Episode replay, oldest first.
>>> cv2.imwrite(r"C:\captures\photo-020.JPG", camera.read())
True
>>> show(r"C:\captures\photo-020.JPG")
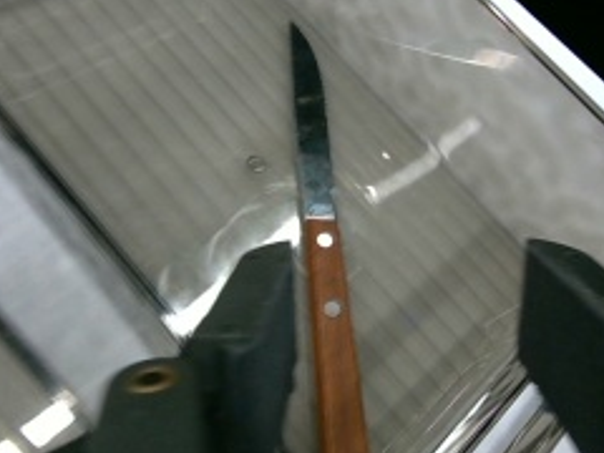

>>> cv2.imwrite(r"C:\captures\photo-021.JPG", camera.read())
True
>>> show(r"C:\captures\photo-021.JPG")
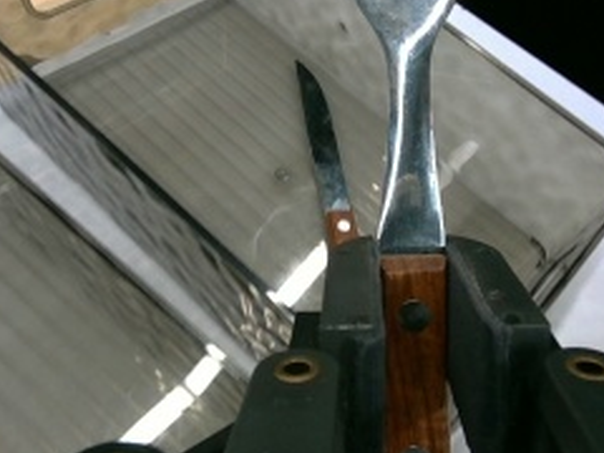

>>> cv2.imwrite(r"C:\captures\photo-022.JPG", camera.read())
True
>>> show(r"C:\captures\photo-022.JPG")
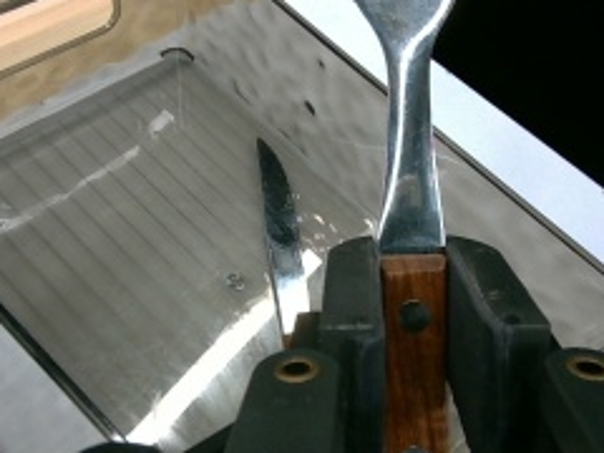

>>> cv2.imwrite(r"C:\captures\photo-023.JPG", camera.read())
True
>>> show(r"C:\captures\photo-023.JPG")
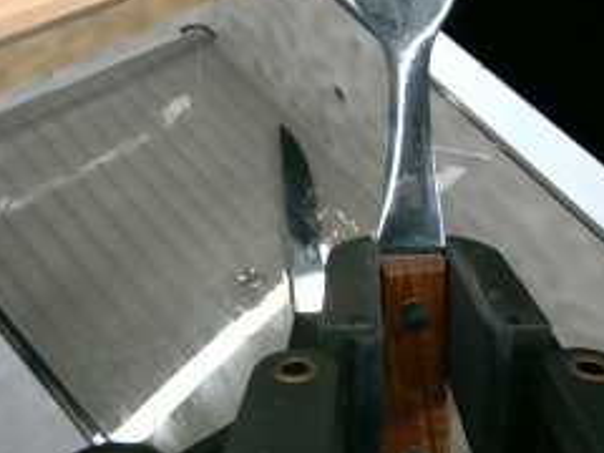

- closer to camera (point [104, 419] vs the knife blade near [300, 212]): Point [104, 419]
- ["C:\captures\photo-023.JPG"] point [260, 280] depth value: 22.7 centimeters
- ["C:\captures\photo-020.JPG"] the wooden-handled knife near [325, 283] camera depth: 20.5 centimeters
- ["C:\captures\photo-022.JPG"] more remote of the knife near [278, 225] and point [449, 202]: The knife near [278, 225]
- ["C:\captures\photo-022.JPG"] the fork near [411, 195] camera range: 9.1 centimeters
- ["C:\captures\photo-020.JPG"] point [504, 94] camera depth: 20.6 centimeters
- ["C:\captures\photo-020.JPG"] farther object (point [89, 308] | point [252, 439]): Point [89, 308]
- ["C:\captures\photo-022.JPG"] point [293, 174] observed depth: 28.2 centimeters
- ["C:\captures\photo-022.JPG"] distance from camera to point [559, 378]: 6.2 centimeters
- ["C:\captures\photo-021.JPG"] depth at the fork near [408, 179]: 9.1 centimeters
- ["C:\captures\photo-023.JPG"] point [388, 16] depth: 9.2 centimeters
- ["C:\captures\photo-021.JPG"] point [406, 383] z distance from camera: 8.6 centimeters
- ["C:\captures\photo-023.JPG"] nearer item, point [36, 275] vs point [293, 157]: Point [36, 275]
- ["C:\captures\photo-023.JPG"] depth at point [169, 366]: 20.5 centimeters
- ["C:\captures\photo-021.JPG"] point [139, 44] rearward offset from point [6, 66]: 10.1 centimeters
